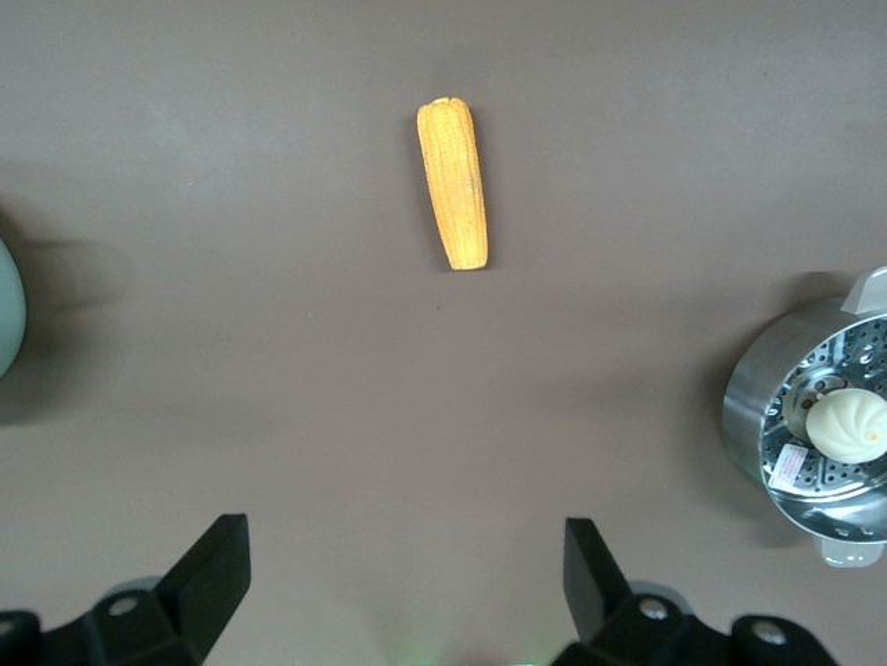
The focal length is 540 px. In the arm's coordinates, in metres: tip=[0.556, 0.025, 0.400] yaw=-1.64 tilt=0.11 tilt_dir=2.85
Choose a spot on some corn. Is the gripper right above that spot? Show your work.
Corn: at (445, 124)
Going straight down, the gripper lands at: (442, 307)
Error right in the picture: about 0.006 m
Error up in the picture: about 0.171 m
Picture right, in the arm's axes = (cos(yaw), sin(yaw)) = (cos(-1.64), sin(-1.64)) = (-0.069, -0.998)
Picture up, in the arm's axes = (-sin(yaw), cos(yaw)) = (0.998, -0.069)
Move = error right * picture right + error up * picture up = 0.006 * (-0.069, -0.998) + 0.171 * (0.998, -0.069) = (0.170, -0.018) m
Goal = tip + move = (0.556, 0.025) + (0.170, -0.018) = (0.726, 0.007) m
Length of the move = sqrt(0.170^2 + (-0.018)^2) = 0.171 m
Lined up (within 0.02 m)? 0.171 >= 0.02, so no
